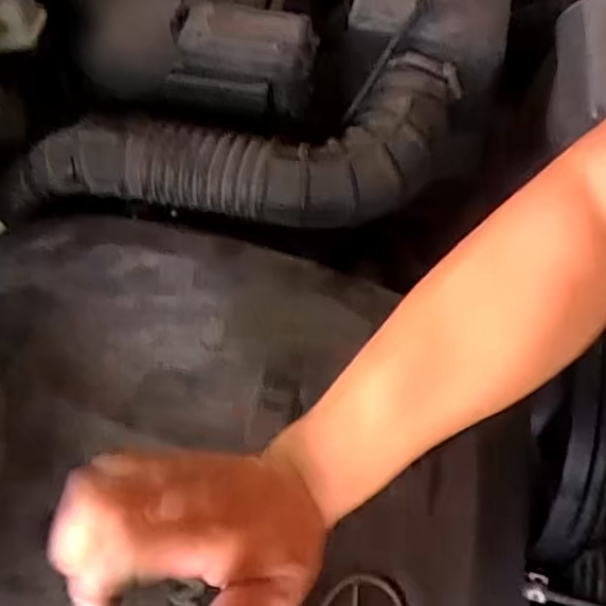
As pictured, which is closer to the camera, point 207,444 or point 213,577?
point 213,577

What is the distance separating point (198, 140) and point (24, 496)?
29.7 centimetres

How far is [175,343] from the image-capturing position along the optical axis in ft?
1.489

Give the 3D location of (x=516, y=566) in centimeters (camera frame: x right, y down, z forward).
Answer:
(15.8, 19.4, 45.6)

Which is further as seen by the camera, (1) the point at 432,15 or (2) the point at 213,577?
(1) the point at 432,15

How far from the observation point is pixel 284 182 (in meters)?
0.516

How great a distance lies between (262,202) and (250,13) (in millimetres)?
160

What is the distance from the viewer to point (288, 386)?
1.423 feet

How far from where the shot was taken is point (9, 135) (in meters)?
0.686

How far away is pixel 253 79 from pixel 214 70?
3.4 cm

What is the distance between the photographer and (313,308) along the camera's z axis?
45.9 centimetres

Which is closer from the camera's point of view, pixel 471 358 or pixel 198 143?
pixel 471 358

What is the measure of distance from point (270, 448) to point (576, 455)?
1.143 feet

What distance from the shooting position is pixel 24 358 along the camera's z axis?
0.454 meters

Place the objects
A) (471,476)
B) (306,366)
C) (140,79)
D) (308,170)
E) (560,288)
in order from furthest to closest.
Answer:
(140,79)
(308,170)
(306,366)
(471,476)
(560,288)

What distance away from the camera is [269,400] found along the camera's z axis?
16.96 inches

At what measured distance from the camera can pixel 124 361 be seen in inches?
17.75

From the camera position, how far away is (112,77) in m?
0.603

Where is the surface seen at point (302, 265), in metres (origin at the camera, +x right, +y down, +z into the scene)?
(0.000, -0.030, 0.490)

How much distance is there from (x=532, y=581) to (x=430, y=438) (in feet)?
0.780

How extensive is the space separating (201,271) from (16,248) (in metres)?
0.150

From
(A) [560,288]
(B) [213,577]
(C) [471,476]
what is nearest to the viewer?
(B) [213,577]

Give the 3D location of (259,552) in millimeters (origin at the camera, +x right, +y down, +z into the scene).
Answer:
(-20, 114, 289)
